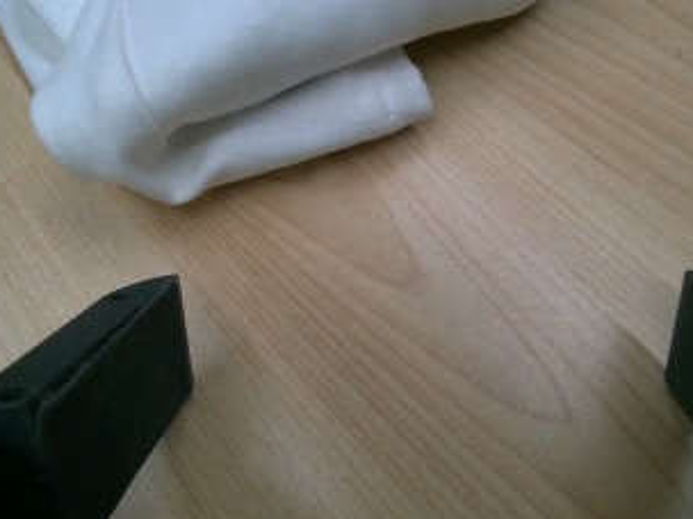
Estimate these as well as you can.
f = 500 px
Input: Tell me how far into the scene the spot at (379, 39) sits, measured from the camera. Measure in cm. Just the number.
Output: 10.6
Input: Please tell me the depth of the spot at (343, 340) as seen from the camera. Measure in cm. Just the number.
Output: 10.2
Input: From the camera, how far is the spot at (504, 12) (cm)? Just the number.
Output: 12.4
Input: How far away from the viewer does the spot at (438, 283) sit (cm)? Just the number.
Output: 10.6
